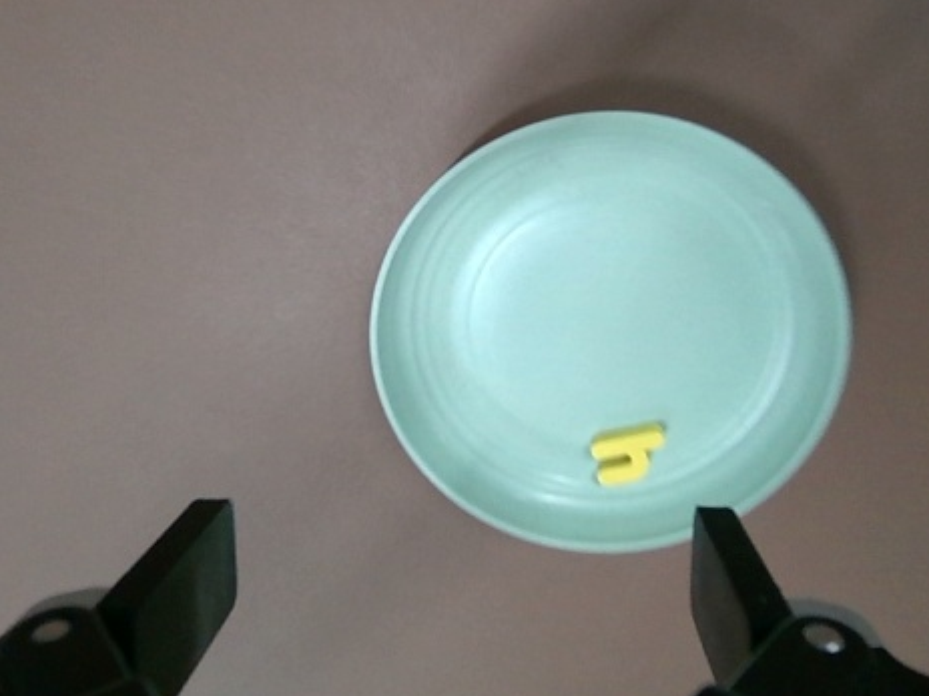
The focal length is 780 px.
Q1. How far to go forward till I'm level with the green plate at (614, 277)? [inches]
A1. Approximately 7.1 inches

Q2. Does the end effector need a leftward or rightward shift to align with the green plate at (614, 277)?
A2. Right

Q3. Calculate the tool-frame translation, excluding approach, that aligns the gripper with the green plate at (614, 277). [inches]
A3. 2.1 inches to the right, then 1.4 inches up

